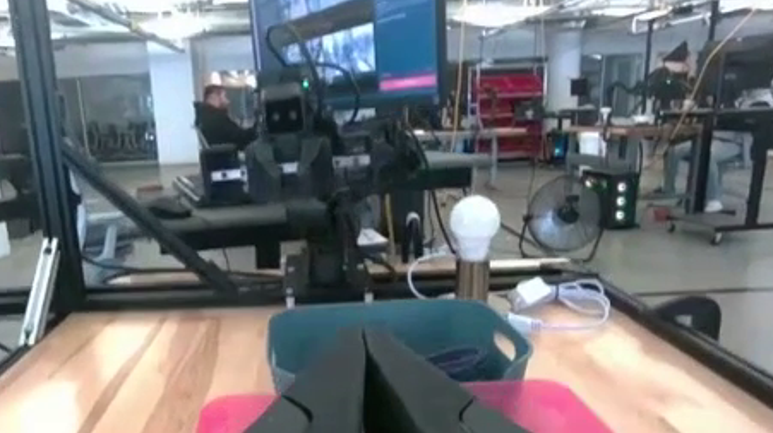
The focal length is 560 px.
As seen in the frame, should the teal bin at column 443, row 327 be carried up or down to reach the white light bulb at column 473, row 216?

up

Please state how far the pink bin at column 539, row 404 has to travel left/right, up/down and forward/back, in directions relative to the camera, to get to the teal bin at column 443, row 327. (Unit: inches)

left 1.4 / up 1.4 / forward 5.1

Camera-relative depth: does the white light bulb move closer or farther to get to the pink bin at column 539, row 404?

closer

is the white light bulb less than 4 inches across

Yep

